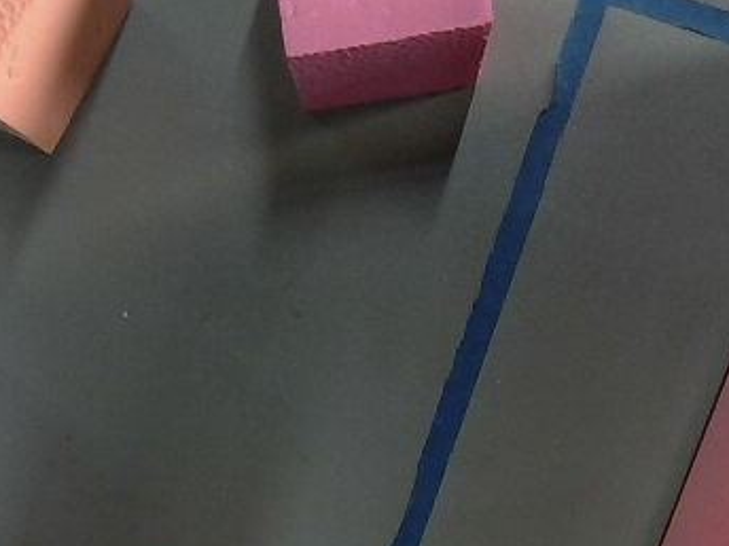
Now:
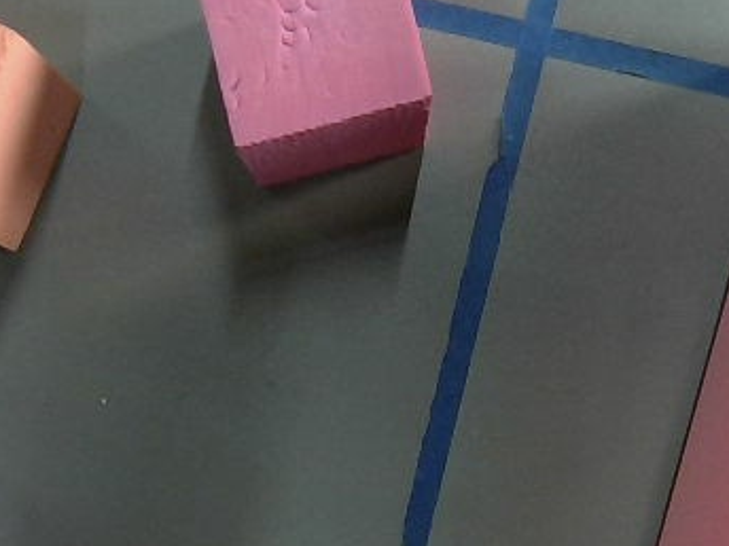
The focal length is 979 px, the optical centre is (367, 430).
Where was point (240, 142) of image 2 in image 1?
[292, 53]
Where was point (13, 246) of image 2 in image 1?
[49, 148]
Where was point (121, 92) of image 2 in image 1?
[173, 0]
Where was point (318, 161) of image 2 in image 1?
[367, 88]
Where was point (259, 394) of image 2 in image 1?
[283, 322]
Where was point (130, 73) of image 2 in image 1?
out of view
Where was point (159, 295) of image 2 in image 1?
[192, 211]
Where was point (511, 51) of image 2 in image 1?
out of view
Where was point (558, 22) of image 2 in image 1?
out of view
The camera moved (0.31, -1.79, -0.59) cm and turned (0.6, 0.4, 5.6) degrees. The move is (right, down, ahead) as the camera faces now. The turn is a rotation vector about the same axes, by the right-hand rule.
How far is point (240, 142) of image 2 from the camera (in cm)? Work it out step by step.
Match in image 1: (292, 53)
Lens distortion: small
Without the rotation = (292, 53) rotated by (-0.6, -0.4, -5.6) degrees = (250, 74)
Disparity in y = 74 - 142 = -68 px
Pixels from centre = 74 - 430 = -356 px
Depth = (focal length * move down - pixels from centre * move ahead) / disparity = (979 * (-1.79) - (-356) * (-0.59)) / (-68) = (-1752.41 - 210.04) / (-68) = -1962.45 / (-68) = 28.9 cm
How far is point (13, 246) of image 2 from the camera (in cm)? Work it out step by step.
Match in image 1: (49, 148)
Lens distortion: small
Without the rotation = (49, 148) rotated by (-0.6, -0.4, -5.6) degrees = (17, 191)
Disparity in y = 191 - 246 = -55 px
Pixels from centre = 191 - 430 = -239 px
Depth = (focal length * move down - pixels from centre * move ahead) / disparity = (979 * (-1.79) - (-239) * (-0.59)) / (-55) = (-1752.41 - 141.01) / (-55) = -1893.42 / (-55) = 34.4 cm
